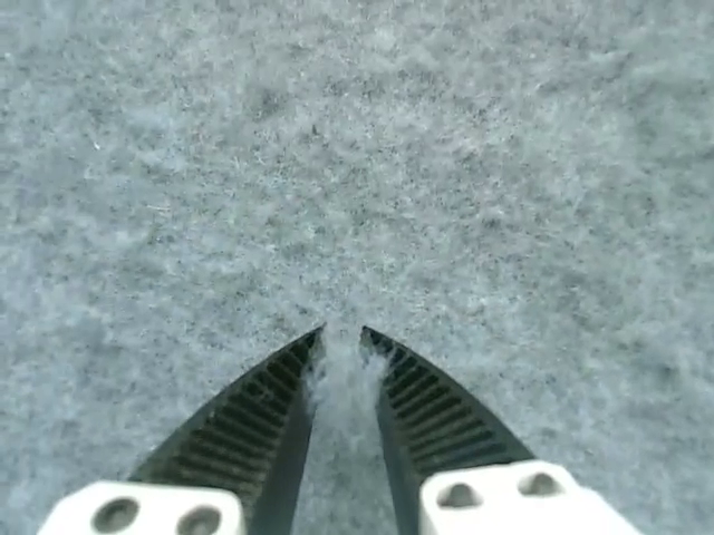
Q: So how far away from us is the spot at x=413, y=409 in this picture? In inches, please.
A: 4.0
Q: Taking depth into account, what's the distance between the spot at x=44, y=230 and the spot at x=413, y=409? In inches, please.
A: 4.7
Q: Checking: how far is the spot at x=44, y=230 from my camera right now? In inches, please.
A: 5.9
Q: Camera-to-spot at x=215, y=124 range? In inches, please.
A: 6.0
Q: Estimate the true distance between the spot at x=581, y=193 and the spot at x=659, y=217. In inches, please.
A: 0.9
